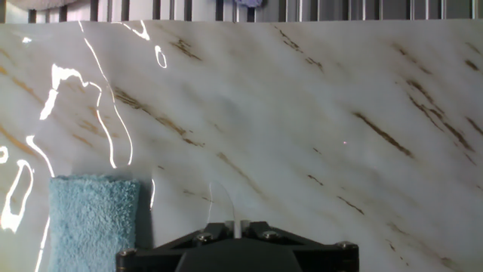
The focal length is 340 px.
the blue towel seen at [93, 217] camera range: 14.8 in.
